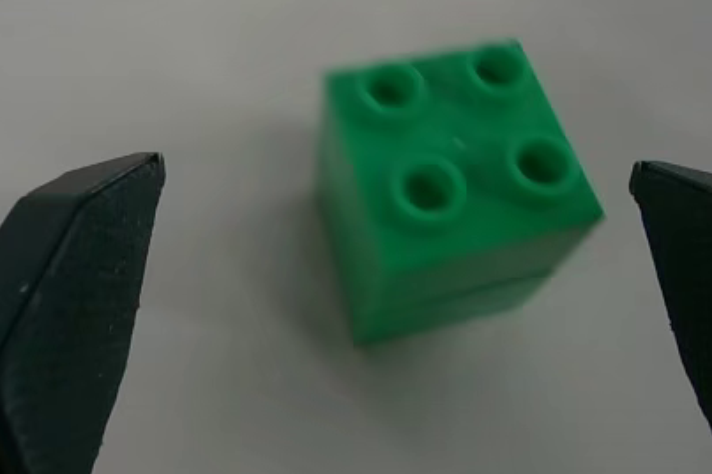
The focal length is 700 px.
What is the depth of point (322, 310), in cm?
11.9
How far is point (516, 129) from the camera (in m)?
0.102
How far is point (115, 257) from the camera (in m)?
0.080
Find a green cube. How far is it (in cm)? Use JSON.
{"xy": [456, 197], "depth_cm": 9.5}
